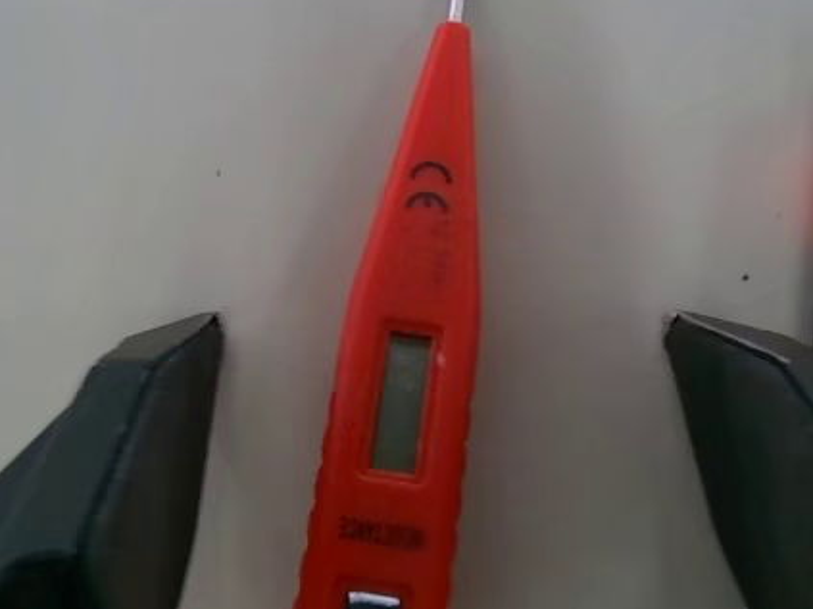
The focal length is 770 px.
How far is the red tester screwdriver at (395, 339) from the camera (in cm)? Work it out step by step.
Real size ≈ 1.6 cm
Opposite edges: (343, 331), (476, 353)
Size in pixels = √((476 − 343)² + (353 − 331)²) = 135 px
Depth = focal length × real size ÷ size in pixels = 770 × 1.6 ÷ 135 = 9.1 cm
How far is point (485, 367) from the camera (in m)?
0.100
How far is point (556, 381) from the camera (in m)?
0.099
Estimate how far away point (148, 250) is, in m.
0.108
